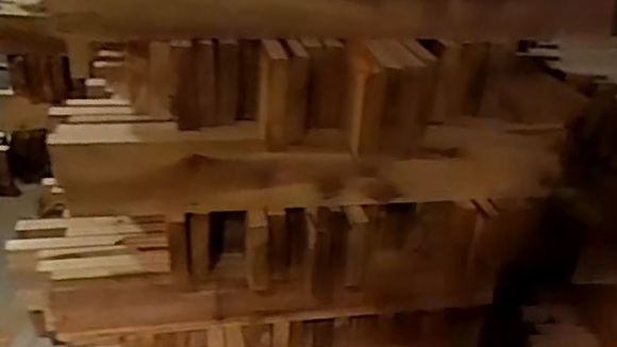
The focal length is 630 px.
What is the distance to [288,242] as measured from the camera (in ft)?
2.06

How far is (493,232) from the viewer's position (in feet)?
2.13

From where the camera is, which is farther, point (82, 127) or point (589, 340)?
point (589, 340)

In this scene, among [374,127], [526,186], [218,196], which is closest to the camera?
[374,127]

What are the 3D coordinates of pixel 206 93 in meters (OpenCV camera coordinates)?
(-0.096, -0.076, 0.595)

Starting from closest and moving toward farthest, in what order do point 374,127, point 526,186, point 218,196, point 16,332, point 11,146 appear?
point 374,127 → point 218,196 → point 526,186 → point 16,332 → point 11,146

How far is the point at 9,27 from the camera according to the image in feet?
3.76

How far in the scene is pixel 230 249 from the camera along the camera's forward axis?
67.3cm

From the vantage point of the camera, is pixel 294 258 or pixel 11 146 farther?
pixel 11 146

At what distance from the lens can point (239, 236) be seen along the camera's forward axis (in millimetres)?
661

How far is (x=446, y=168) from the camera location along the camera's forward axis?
62.5 cm

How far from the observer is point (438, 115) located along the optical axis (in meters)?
0.61

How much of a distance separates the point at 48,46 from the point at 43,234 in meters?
0.57

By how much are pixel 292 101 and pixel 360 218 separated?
0.496ft

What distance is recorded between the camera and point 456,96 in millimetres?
620

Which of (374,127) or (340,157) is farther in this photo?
(340,157)

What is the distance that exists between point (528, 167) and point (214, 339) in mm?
379

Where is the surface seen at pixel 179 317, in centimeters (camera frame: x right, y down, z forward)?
(-13.7, 15.3, 66.6)

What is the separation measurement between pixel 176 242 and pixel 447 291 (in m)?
0.30

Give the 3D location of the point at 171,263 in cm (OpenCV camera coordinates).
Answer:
(-13.6, 8.9, 62.3)

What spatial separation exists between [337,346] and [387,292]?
121mm

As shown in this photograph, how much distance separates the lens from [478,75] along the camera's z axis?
619mm

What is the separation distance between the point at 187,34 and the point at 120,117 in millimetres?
103
